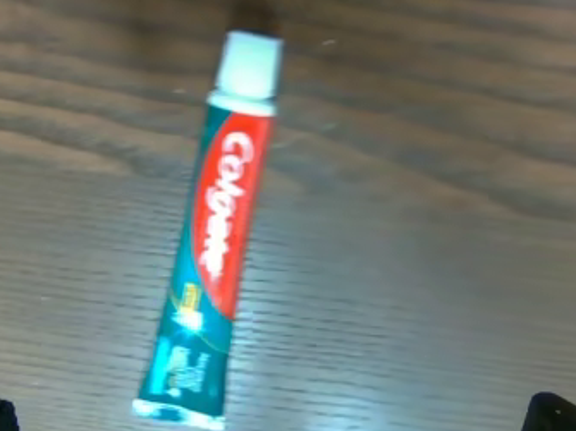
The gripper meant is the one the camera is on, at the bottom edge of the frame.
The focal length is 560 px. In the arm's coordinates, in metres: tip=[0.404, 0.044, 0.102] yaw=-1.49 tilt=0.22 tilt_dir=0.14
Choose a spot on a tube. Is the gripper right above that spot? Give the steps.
Tube: pixel (210, 236)
Spot straight below the gripper: (258, 248)
Error right in the image: about -0.016 m
Error up in the image: about 0.009 m
Image right, in the arm's axes = (cos(yaw), sin(yaw)) = (cos(-1.49), sin(-1.49)) = (0.081, -0.997)
Image up, in the arm's axes = (-sin(yaw), cos(yaw)) = (0.997, 0.081)
Move = error right * image right + error up * image up = -0.016 * (0.081, -0.997) + 0.009 * (0.997, 0.081) = (0.008, 0.017) m
New position = tip + move = (0.404, 0.044) + (0.008, 0.017) = (0.412, 0.061) m
Distance to move = sqrt(0.008^2 + 0.017^2) = 0.019 m
Lined up (within 0.02 m)? 0.019 < 0.02, so yes
